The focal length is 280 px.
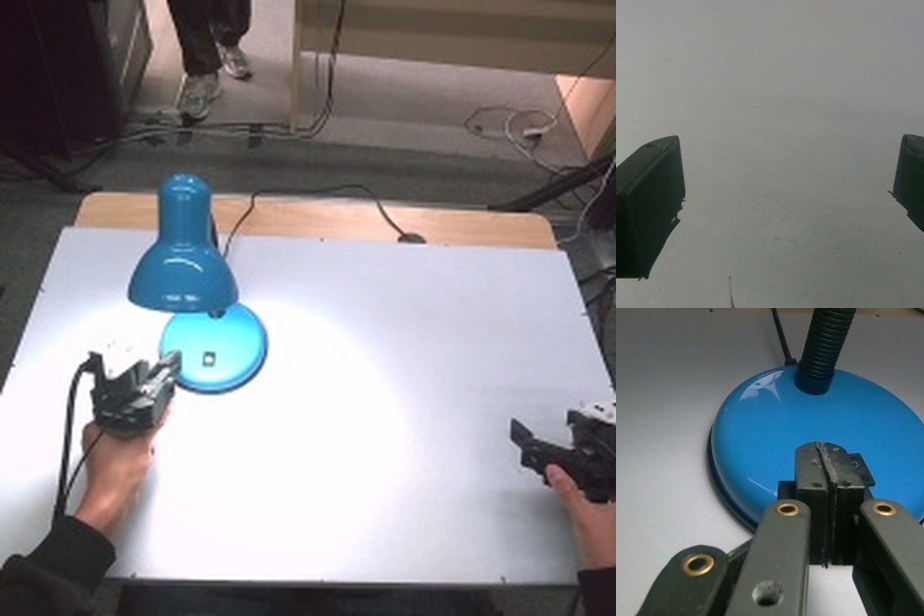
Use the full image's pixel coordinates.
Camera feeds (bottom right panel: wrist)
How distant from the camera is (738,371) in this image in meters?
0.23

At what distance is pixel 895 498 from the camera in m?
0.13

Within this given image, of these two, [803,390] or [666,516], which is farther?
[803,390]

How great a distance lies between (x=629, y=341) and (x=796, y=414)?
0.572ft

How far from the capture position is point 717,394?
21.1 cm

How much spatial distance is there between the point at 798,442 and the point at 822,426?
2.0cm

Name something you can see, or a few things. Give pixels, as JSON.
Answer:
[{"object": "switch", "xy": [861, 472]}]

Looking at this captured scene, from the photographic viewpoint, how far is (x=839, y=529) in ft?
0.26

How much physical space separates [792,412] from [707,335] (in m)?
0.15

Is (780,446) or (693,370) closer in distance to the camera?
(780,446)

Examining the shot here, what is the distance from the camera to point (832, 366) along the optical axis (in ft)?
0.56

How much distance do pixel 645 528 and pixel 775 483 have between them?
0.219 ft

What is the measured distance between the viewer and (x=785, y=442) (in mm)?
152

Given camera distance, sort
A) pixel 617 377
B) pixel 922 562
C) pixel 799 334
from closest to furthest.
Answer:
pixel 922 562 < pixel 617 377 < pixel 799 334

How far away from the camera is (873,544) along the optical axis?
0.06m

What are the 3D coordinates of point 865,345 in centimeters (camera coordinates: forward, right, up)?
(28.0, 9.9, 12.0)

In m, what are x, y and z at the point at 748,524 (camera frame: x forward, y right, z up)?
(0.142, -0.010, -0.031)

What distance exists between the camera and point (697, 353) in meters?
0.24
